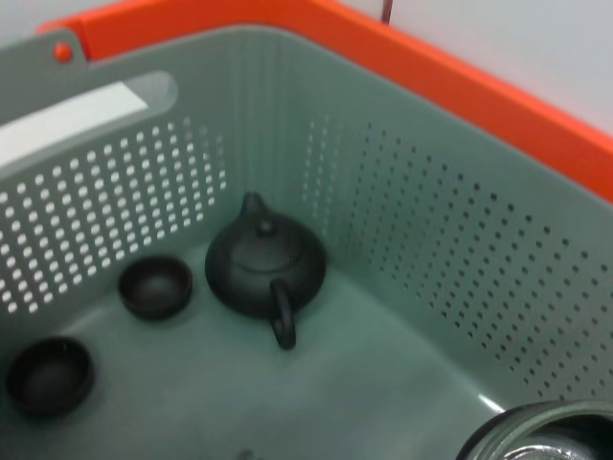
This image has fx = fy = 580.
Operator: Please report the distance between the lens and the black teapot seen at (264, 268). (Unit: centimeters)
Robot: Approximately 36.9 centimeters.
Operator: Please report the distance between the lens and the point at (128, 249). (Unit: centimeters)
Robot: Approximately 37.5 centimeters.
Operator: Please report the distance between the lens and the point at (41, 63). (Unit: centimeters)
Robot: Approximately 26.9 centimeters.
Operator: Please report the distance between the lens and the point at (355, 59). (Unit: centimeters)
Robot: Approximately 31.5 centimeters.
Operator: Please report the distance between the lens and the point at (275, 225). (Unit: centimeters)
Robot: Approximately 38.2 centimeters.
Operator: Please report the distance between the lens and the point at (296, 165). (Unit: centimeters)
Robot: Approximately 39.1 centimeters.
